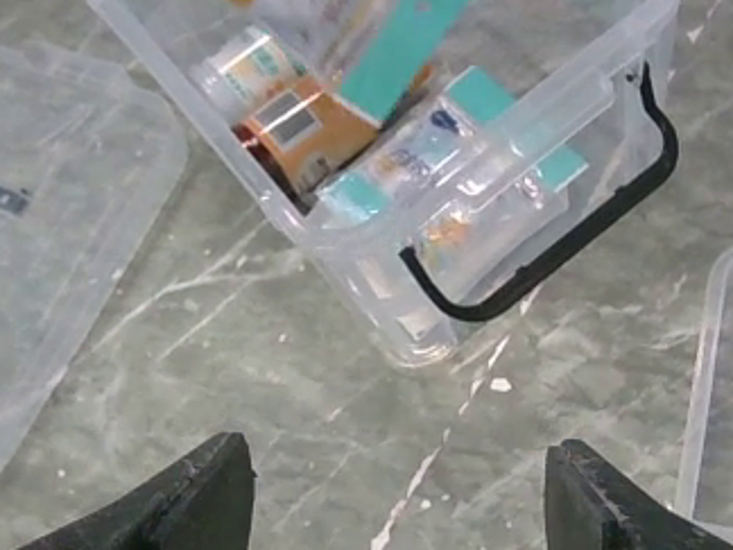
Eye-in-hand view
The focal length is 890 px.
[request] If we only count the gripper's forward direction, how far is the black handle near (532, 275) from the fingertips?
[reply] 14cm
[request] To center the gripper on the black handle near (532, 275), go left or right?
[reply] right
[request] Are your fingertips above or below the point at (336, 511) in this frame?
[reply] above
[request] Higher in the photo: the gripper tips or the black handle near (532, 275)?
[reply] the black handle near (532, 275)
